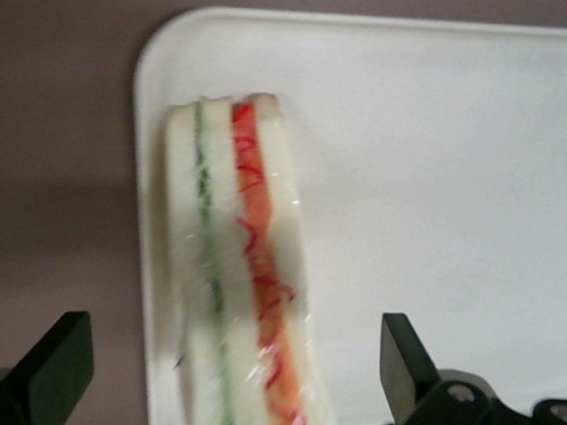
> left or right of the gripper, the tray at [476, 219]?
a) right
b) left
a
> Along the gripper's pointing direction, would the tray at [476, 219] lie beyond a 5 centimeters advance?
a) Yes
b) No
a
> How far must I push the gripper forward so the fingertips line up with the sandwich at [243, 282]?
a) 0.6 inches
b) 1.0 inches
a
